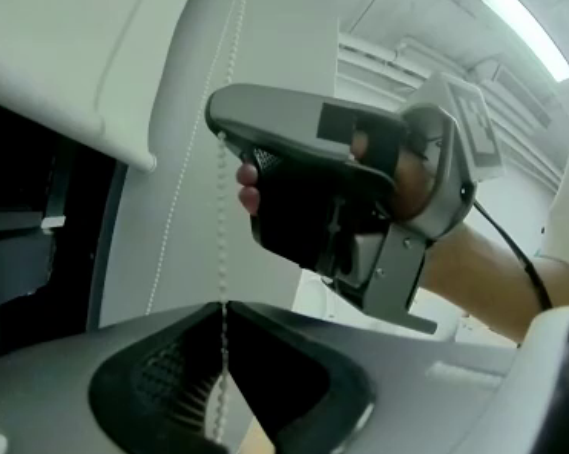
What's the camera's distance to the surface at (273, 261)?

26.7 centimeters.

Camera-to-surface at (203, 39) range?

It's 22.4 centimeters away.

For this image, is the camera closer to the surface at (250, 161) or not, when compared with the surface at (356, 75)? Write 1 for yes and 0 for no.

1

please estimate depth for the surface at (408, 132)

It's roughly 11.3 centimeters from the lens.

